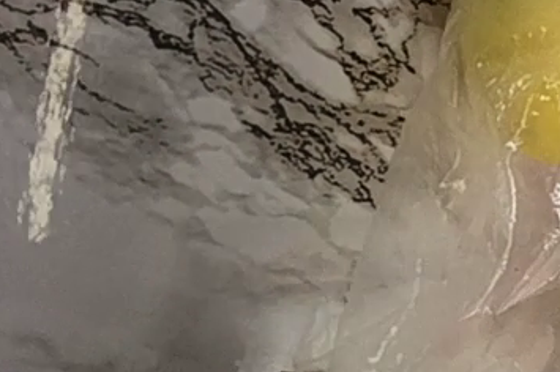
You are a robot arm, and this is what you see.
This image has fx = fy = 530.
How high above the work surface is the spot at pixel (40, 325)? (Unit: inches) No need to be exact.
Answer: 0 inches
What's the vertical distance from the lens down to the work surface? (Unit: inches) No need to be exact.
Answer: 3 inches
